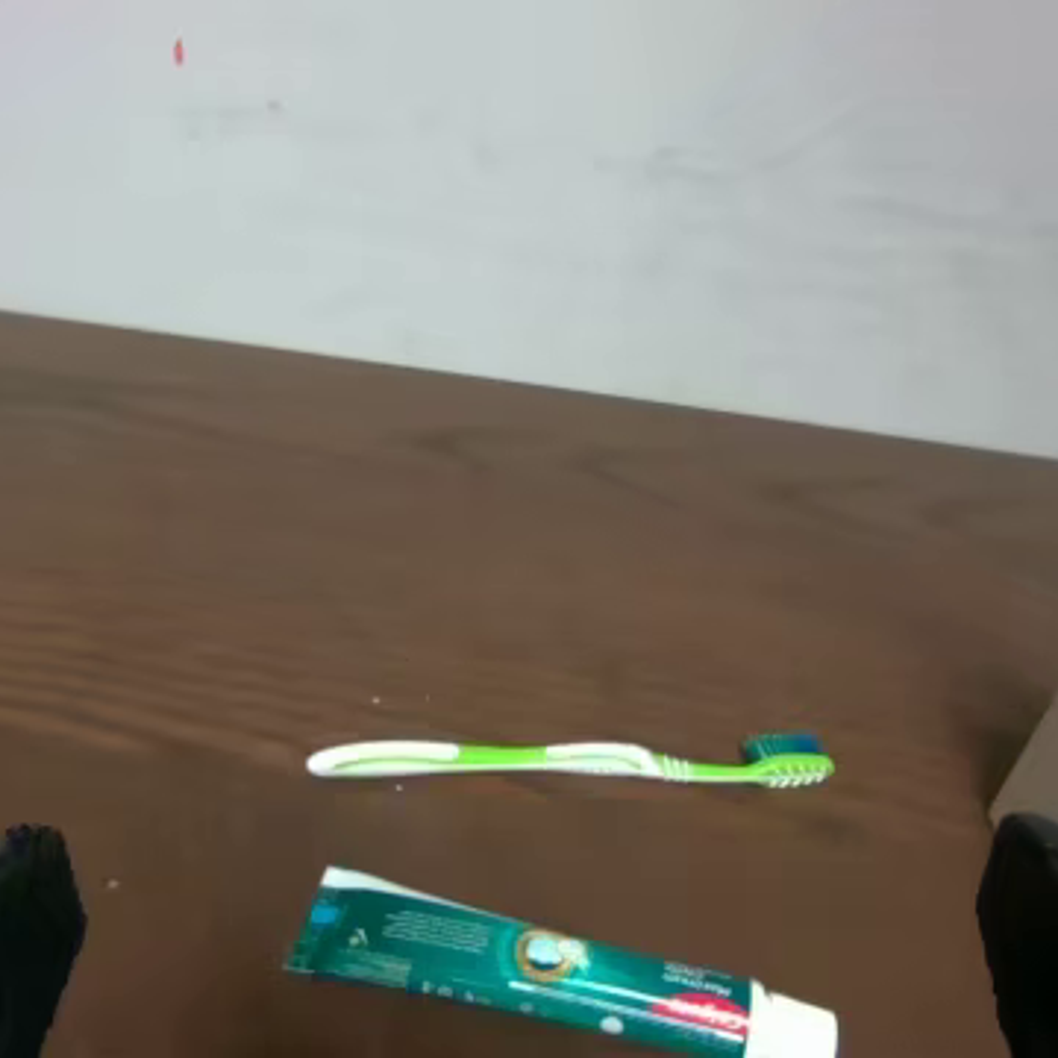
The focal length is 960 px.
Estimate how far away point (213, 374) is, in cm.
56.6
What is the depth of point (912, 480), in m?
0.57
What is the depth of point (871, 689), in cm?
39.8
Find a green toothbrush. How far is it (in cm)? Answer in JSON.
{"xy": [789, 762], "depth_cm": 34.9}
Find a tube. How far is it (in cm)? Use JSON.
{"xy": [392, 938], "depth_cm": 26.0}
